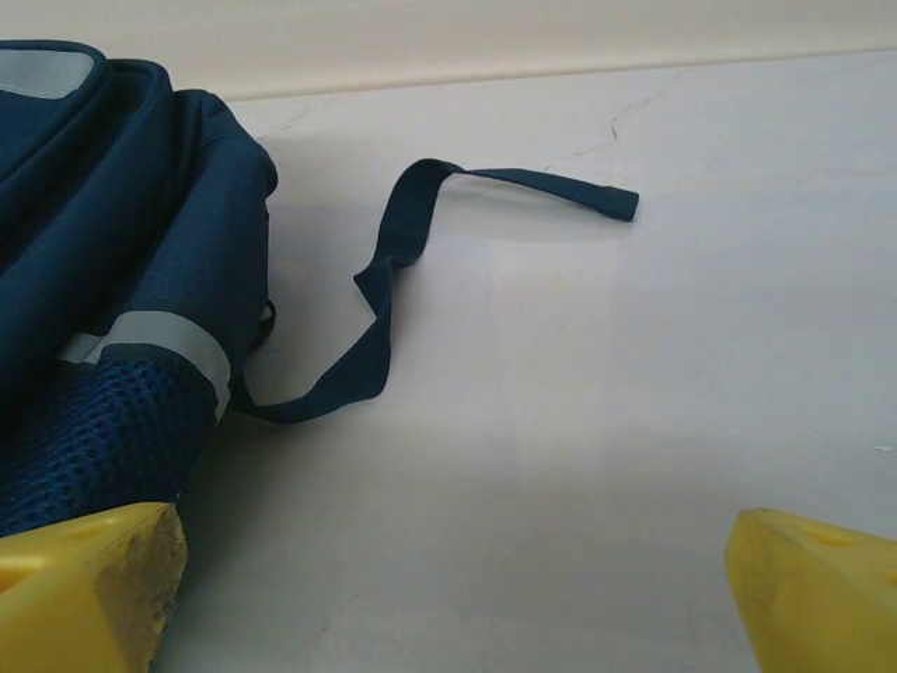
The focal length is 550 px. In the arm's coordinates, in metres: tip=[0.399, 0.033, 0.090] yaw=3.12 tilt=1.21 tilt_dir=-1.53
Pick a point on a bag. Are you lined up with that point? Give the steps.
Bag: pixel (135, 182)
Spot straight below the gripper: (490, 646)
Offset right in the picture ≈ -0.104 m
Offset up in the picture ≈ 0.117 m
Picture right, in the arm's axes = (cos(yaw), sin(yaw)) = (cos(3.12), sin(3.12)) = (-1.000, 0.022)
Picture up, in the arm's axes = (-sin(yaw), cos(yaw)) = (-0.022, -1.000)
Move = offset right · picture right + offset up · picture up = -0.104 · (-1.000, 0.022) + 0.117 · (-0.022, -1.000) = (0.101, -0.119) m
New position = tip + move = (0.399, 0.033) + (0.101, -0.119) = (0.500, -0.086) m
Length of the move = √(0.101² + (-0.119)²) = 0.156 m
Lined up (within 0.02 m)? 0.156 ≥ 0.02, so no
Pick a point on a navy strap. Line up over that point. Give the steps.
Navy strap: pixel (356, 377)
Spot straight below the gripper: (490, 646)
Offset right in the picture ≈ -0.046 m
Offset up in the picture ≈ 0.090 m
Picture right, in the arm's axes = (cos(yaw), sin(yaw)) = (cos(3.12), sin(3.12)) = (-1.000, 0.022)
Picture up, in the arm's axes = (-sin(yaw), cos(yaw)) = (-0.022, -1.000)
Move = offset right · picture right + offset up · picture up = -0.046 · (-1.000, 0.022) + 0.090 · (-0.022, -1.000) = (0.044, -0.091) m
New position = tip + move = (0.399, 0.033) + (0.044, -0.091) = (0.443, -0.058) m
Length of the move = √(0.044² + (-0.091)²) = 0.101 m
Already lined up (within 0.02 m)? 0.101 ≥ 0.02, so no
